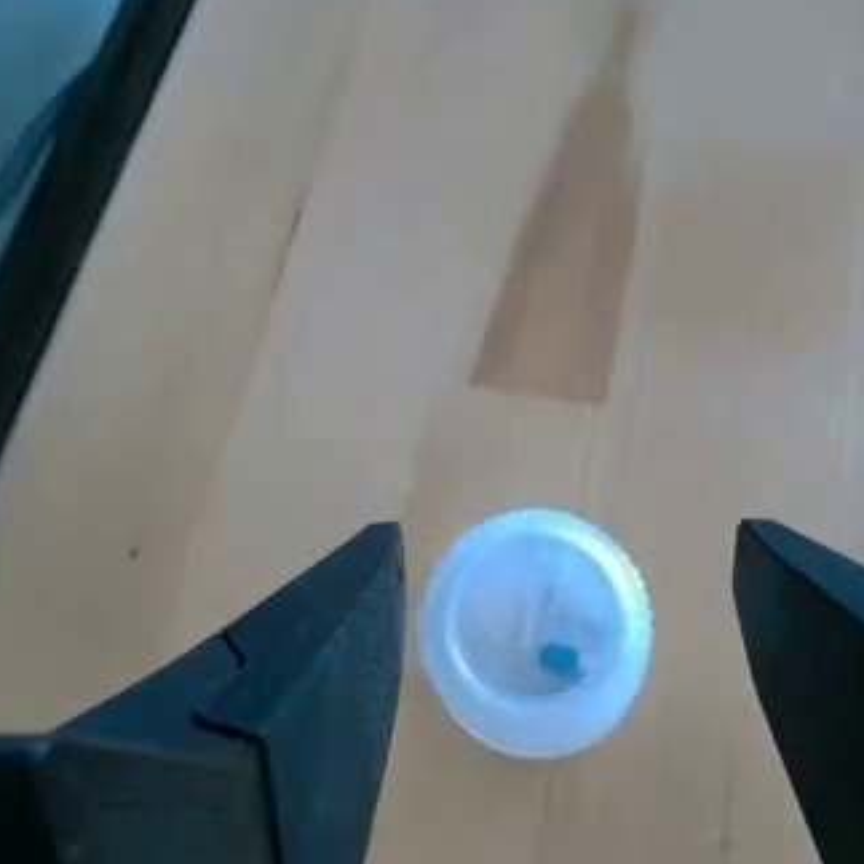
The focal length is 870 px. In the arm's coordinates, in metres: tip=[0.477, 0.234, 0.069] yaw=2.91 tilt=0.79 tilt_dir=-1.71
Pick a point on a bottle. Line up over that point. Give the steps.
Bottle: at (538, 632)
Going straight down, the gripper lands at: (587, 643)
Gap right in the picture ≈ -0.009 m
Gap up in the picture ≈ 0.003 m
Picture right, in the arm's axes = (cos(yaw), sin(yaw)) = (cos(2.91), sin(2.91)) = (-0.973, 0.230)
Picture up, in the arm's axes = (-sin(yaw), cos(yaw)) = (-0.230, -0.973)
Move = gap right × picture right + gap up × picture up = -0.009 × (-0.973, 0.230) + 0.003 × (-0.230, -0.973) = (0.008, -0.005) m
Target = tip + move = (0.477, 0.234) + (0.008, -0.005) = (0.485, 0.229) m
Distance to move = √(0.008² + (-0.005)²) = 0.009 m
Lined up already (within 0.02 m)? 0.009 < 0.02, so yes
